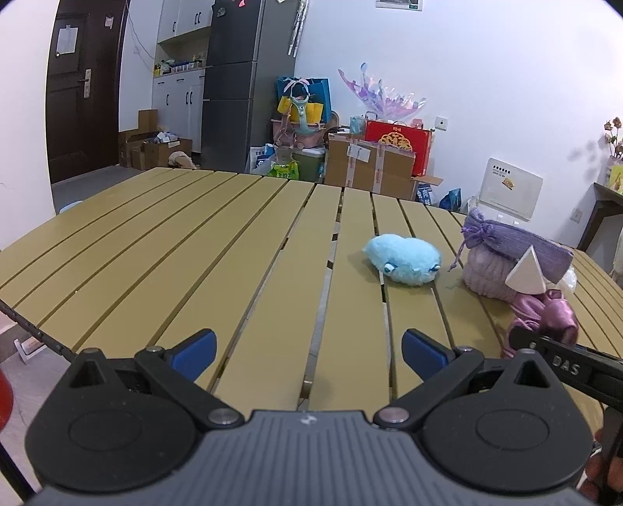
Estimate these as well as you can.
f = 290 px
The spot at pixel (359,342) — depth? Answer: roughly 22.4 cm
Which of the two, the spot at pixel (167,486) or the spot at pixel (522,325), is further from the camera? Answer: the spot at pixel (522,325)
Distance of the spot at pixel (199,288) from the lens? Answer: roughly 25.8 cm
